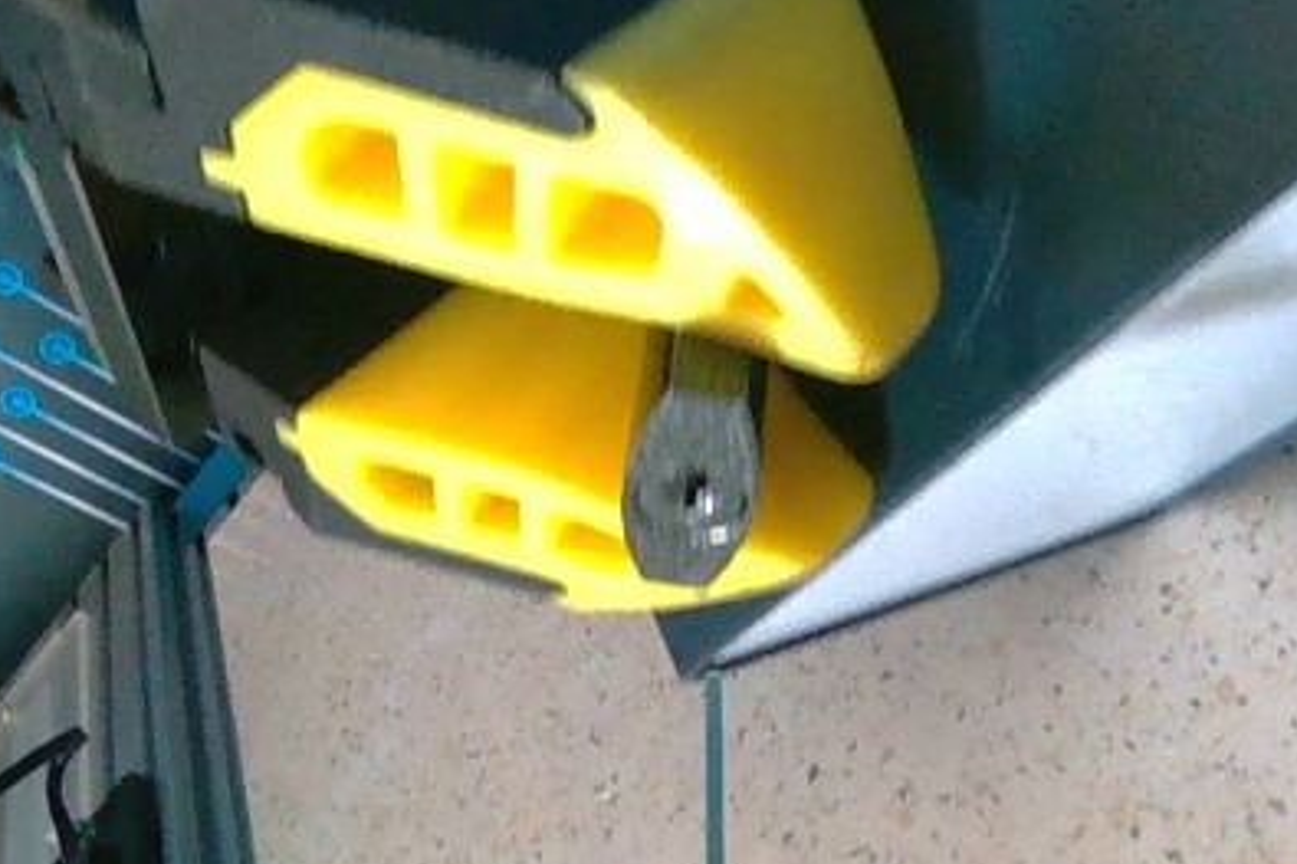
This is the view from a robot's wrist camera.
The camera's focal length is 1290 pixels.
Input: The padlock doesn't move. Which direction in the frame, up or down, does the dark blue box at pixel (1193, 41) have to travel to reach it?
a) down b) up
Output: a
Input: To place the dark blue box at pixel (1193, 41) at the padlock, which direction across the image would it travel, left or right?
a) right b) left
Output: b
Input: Quick check: is the padlock too wide for fingers that open to 3 centimeters?
a) Yes b) No
Output: b
